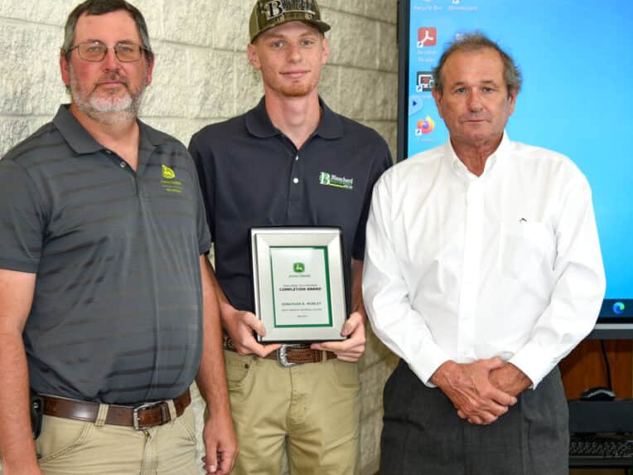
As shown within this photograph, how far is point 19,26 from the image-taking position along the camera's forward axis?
74.2 inches

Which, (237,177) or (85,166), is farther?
(237,177)

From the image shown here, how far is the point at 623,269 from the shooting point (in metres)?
2.89

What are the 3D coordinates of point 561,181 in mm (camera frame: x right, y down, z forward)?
(571, -131, 2114)

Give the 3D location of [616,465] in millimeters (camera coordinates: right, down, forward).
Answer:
(932, 710, 2829)

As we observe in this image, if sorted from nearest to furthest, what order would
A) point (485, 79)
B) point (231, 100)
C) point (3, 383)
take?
point (3, 383) → point (485, 79) → point (231, 100)

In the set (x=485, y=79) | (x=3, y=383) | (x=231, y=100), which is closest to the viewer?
(x=3, y=383)

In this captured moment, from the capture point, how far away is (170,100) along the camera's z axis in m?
2.50

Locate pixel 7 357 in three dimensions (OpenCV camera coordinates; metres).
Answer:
(-0.57, 0.22, 1.64)

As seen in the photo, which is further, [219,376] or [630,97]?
[630,97]

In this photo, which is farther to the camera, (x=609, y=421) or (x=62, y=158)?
(x=609, y=421)

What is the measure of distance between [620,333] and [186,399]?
152 cm

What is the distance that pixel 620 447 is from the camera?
2912 millimetres

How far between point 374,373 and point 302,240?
1884 mm

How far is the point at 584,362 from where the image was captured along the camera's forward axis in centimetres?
393

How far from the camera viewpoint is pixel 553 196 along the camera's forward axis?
2.10 meters

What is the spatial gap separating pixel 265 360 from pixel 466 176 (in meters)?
0.67

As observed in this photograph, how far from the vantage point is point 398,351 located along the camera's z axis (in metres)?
2.13

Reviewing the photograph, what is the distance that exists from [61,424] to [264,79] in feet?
3.43

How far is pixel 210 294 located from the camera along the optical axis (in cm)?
212

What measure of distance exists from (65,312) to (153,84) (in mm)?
893

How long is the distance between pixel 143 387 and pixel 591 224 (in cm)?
108

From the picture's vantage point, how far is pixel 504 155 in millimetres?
2171
